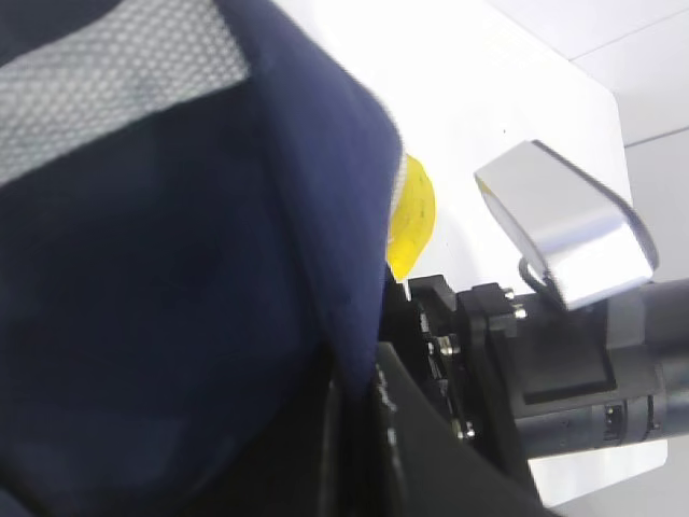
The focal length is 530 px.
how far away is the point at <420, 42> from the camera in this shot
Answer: about 51.8 centimeters
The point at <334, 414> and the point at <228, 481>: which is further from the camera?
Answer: the point at <334, 414>
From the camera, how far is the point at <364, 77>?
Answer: about 45.5 centimeters
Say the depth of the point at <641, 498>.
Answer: about 77.1 centimeters
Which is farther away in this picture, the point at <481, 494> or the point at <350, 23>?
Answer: the point at <350, 23>
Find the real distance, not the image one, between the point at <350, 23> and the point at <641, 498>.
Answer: about 76.9 centimeters
